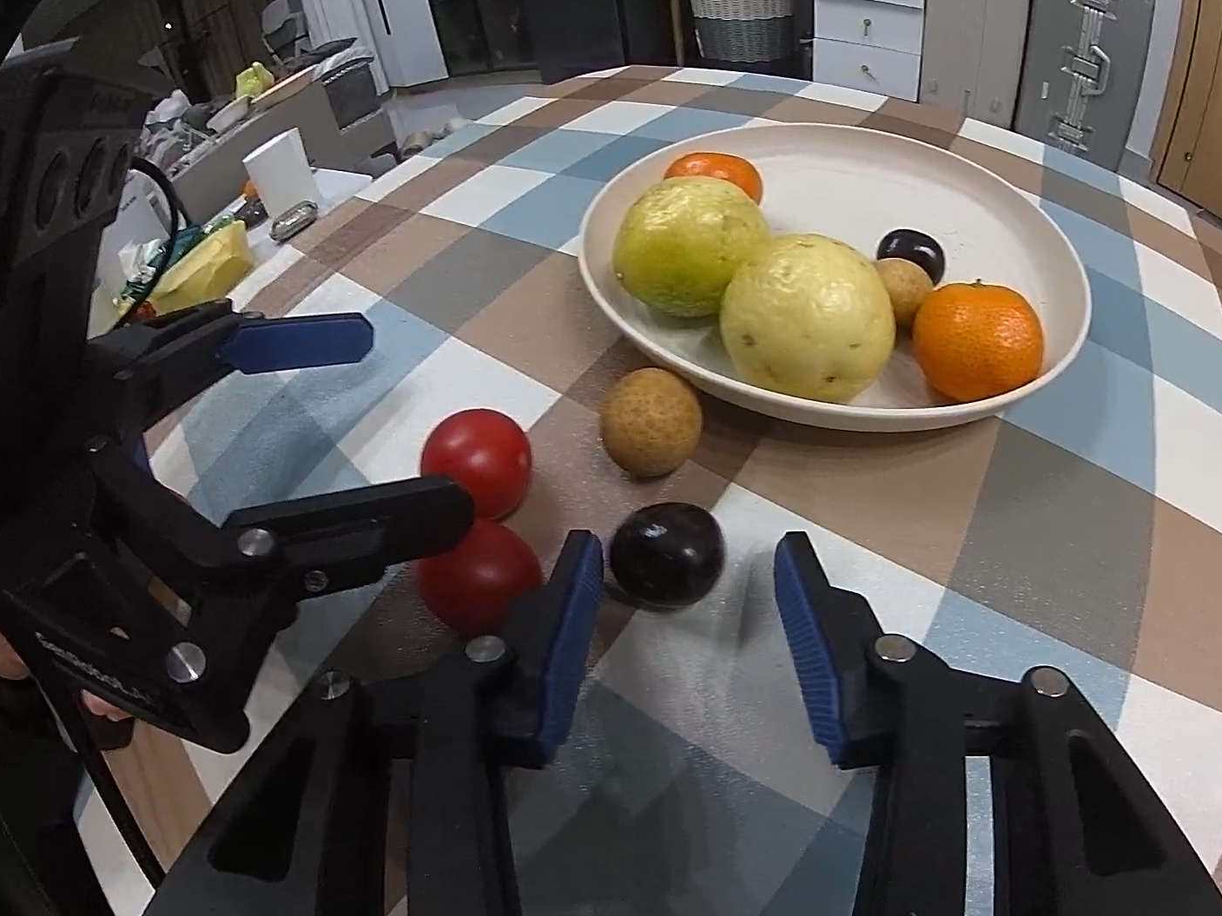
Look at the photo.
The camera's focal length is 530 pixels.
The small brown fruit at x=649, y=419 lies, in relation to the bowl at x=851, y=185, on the left side of it in the image.
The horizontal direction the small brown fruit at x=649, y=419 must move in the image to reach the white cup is left.
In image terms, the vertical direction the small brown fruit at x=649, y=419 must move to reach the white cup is up.
